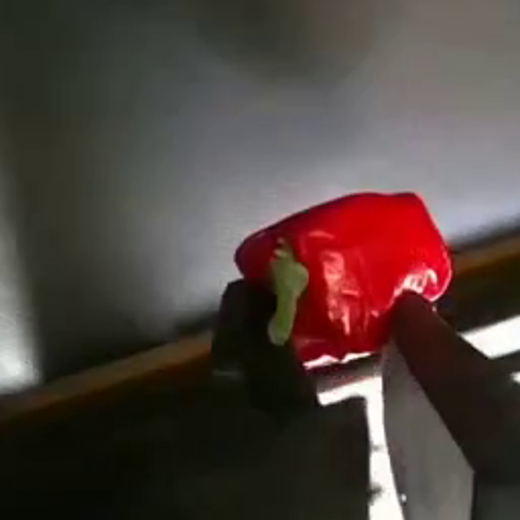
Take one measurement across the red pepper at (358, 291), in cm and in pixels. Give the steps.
True size ≈ 2.2 cm
Edges: (318, 205), (383, 343)
Size in pixels = sqrt((383 - 318)^2 + (343 - 205)^2) = 153 px
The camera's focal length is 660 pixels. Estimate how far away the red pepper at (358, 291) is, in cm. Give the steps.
Depth = focal length * true size / size in pixels = 660 * 2.2 / 153 = 9.5 cm
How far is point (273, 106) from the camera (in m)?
0.106
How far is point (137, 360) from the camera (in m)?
0.165
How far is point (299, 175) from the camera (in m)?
0.122
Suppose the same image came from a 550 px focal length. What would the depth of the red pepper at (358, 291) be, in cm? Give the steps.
Depth = focal length * true size / size in pixels = 550 * 2.2 / 153 = 7.9 cm
